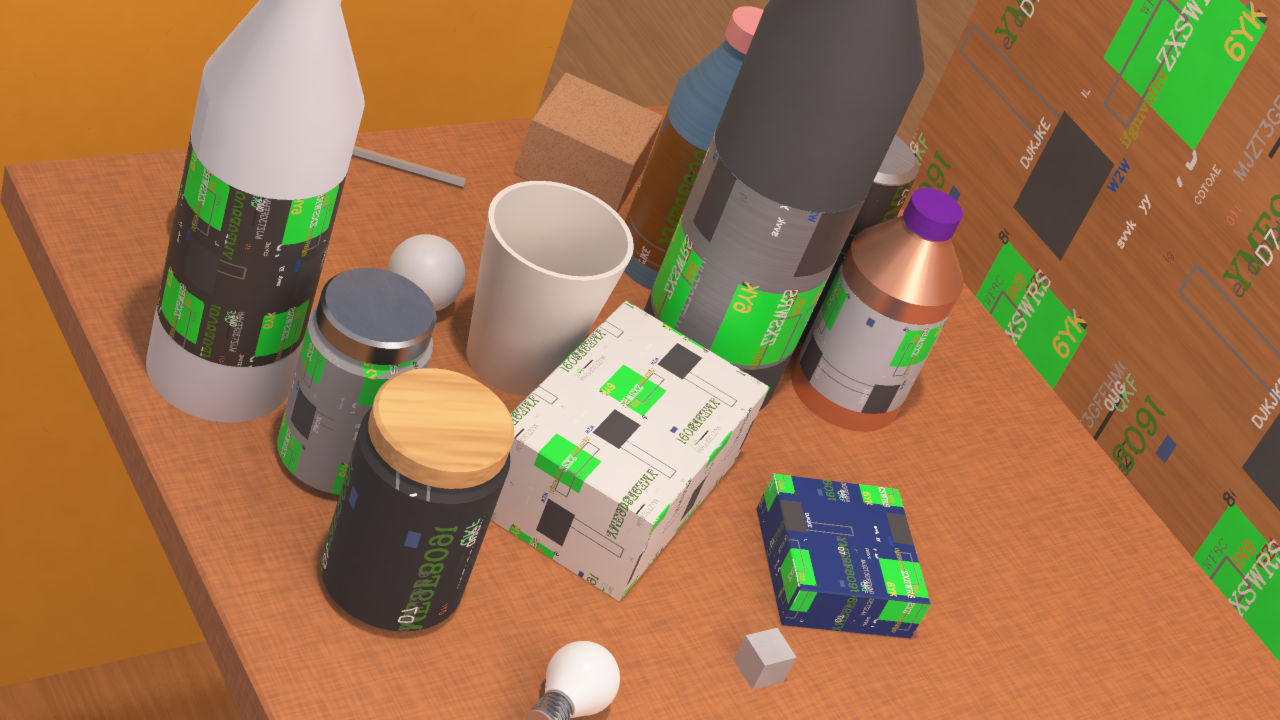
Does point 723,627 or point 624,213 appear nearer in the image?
point 723,627

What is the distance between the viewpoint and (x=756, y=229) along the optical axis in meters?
1.109

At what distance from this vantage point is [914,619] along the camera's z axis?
1104 millimetres

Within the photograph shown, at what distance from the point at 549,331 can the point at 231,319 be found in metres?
0.176

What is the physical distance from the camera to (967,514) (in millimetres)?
1202

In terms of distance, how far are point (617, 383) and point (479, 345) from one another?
9.3cm

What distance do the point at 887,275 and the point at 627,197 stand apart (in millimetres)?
225

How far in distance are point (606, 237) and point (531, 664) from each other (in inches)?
9.85

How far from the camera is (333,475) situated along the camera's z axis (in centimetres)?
105.2

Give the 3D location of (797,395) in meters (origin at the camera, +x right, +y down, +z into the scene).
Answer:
(0.092, 0.021, 1.234)

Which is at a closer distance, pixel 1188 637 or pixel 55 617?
pixel 1188 637

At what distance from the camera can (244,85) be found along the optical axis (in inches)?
37.70

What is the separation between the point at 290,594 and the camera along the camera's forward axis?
1.013m

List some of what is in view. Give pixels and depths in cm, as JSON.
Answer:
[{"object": "box", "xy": [589, 141], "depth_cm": 128.0}, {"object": "bottle", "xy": [882, 316], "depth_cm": 117.0}]

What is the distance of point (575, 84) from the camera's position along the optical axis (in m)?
1.320

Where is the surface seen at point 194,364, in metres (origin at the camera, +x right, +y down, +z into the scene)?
(-0.223, 0.002, 1.058)

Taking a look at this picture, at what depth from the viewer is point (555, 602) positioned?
1060mm

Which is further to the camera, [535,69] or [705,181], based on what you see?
[535,69]
